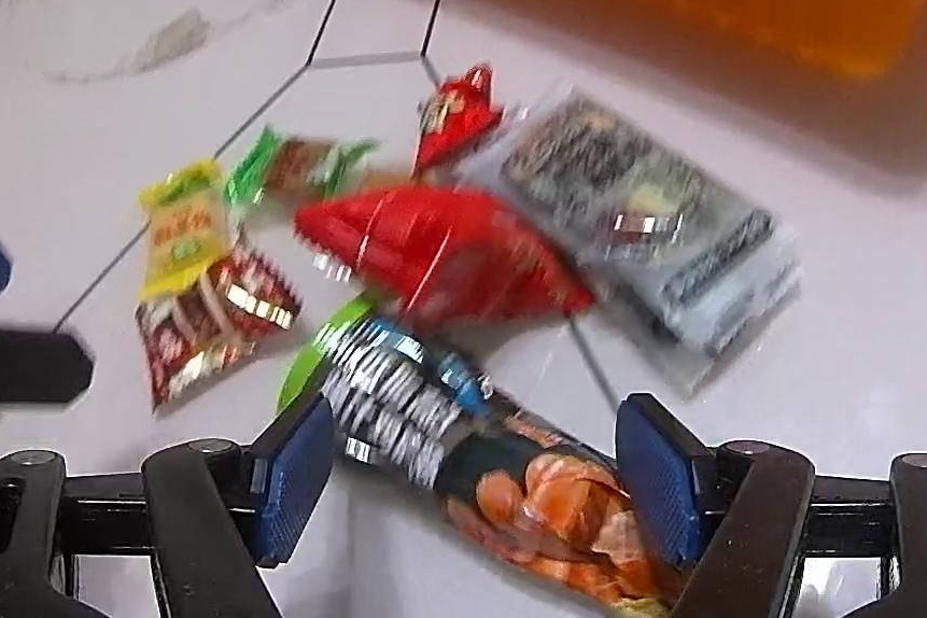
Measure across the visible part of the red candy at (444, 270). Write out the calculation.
Real size ≈ 3.2 cm
Edges: (435, 188), (450, 322)
Apparent size = sqrt((450 - 435)^2 + (322 - 188)^2) = 135 px
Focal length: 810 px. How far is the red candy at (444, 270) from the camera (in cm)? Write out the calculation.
Distance from the camera = focal length * real size / apparent size = 810 * 3.2 / 135 = 19.2 cm
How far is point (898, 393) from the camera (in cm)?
17.3
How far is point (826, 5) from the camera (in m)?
0.209
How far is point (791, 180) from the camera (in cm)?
21.5
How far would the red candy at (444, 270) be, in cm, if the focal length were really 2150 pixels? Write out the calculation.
Distance from the camera = focal length * real size / apparent size = 2150 * 3.2 / 135 = 51.0 cm
